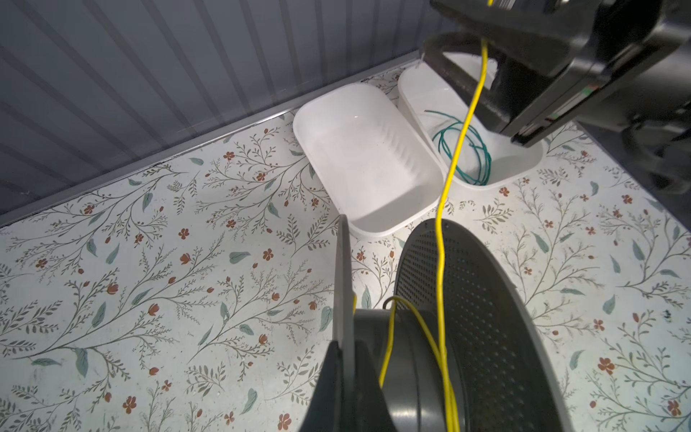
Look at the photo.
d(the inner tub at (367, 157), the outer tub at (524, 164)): 9.8 inches
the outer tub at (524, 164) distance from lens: 15.1 inches
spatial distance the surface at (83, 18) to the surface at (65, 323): 14.7 inches
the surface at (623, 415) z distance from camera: 11.6 inches
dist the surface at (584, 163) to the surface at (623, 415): 13.7 inches
